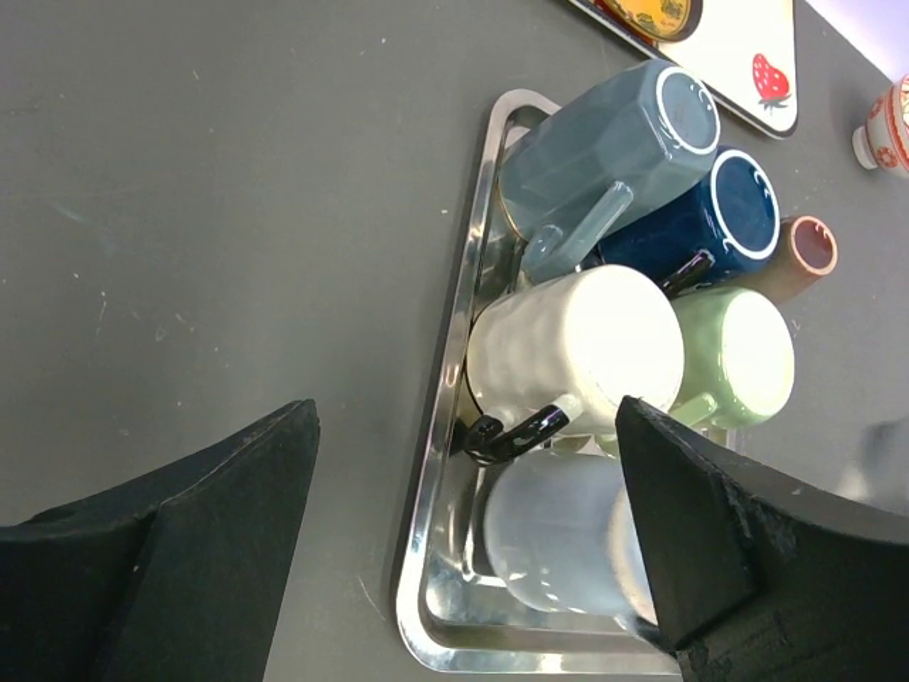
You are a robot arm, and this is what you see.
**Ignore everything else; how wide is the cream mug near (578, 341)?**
0.08 m

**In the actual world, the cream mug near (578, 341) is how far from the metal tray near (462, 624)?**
0.16 m

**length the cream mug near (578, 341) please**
0.11 m

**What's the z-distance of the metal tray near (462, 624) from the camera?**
0.29 m

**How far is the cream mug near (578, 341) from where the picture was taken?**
0.25 m

